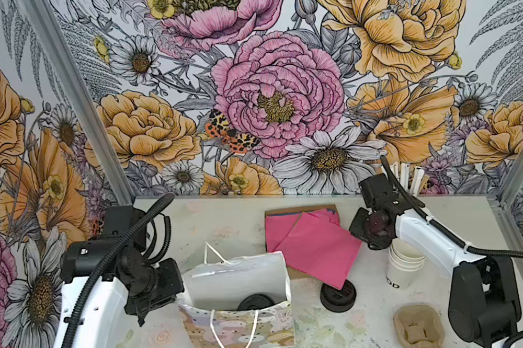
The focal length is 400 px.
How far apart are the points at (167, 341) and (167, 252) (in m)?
0.378
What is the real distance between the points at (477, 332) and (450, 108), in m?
0.671
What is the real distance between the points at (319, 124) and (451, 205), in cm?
49.3
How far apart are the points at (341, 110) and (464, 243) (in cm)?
56.2
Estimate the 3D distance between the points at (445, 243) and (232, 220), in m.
0.746
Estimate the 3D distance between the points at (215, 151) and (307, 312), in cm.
53.3
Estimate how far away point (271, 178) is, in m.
1.226
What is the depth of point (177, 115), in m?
1.055
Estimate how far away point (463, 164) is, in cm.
119.0
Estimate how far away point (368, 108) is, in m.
1.046
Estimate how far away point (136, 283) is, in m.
0.584
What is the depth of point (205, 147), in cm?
113.6
